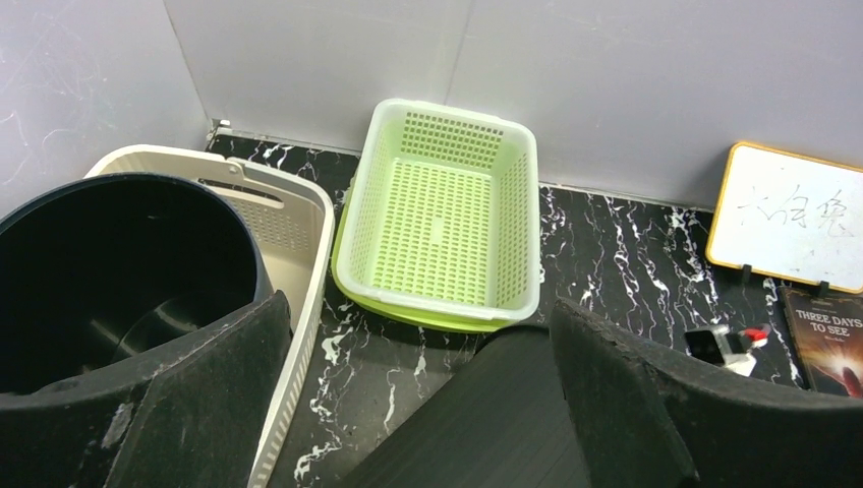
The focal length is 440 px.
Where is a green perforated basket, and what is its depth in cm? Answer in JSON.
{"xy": [436, 261], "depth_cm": 68.6}
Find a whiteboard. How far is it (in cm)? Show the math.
Location: (786, 231)
Edge pixels: (782, 278), (808, 157)
Apparent span = sqrt((808 - 782)^2 + (278 - 157)^2) = 124 px
Physical span ≈ 21.0 cm
Distance = focal length * physical span / apparent span = 440 * 21.0 / 124 = 74.5 cm
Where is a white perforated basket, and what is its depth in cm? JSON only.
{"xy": [283, 203], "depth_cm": 54.0}
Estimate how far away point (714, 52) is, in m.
0.61
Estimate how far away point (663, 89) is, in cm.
66.1
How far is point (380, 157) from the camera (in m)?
0.70
